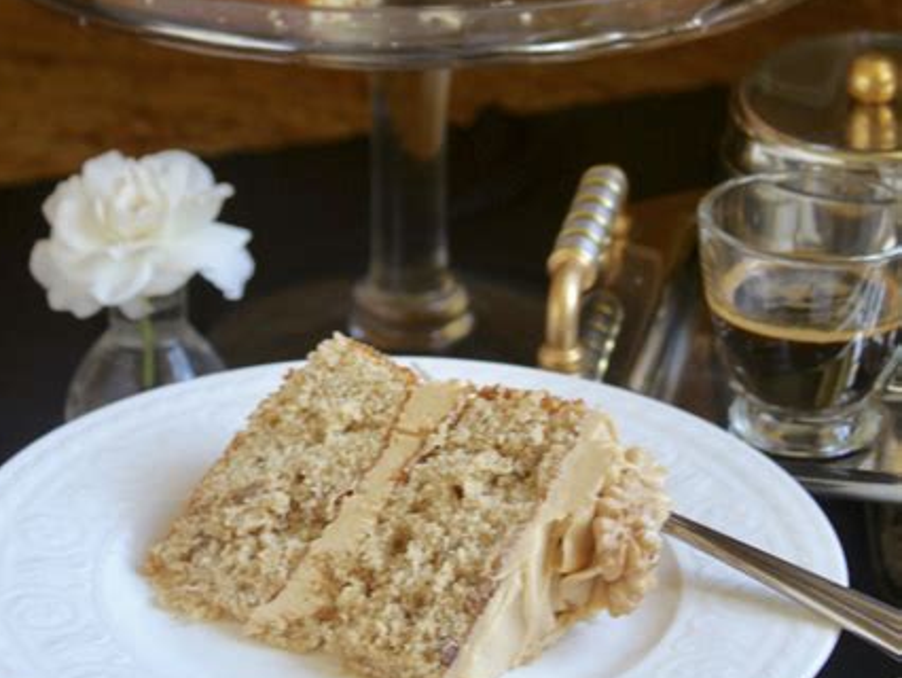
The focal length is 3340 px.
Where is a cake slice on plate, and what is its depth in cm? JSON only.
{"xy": [413, 524], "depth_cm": 80.6}
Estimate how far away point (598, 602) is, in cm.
78.7
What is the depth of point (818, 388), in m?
0.898
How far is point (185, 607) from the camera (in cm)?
79.8
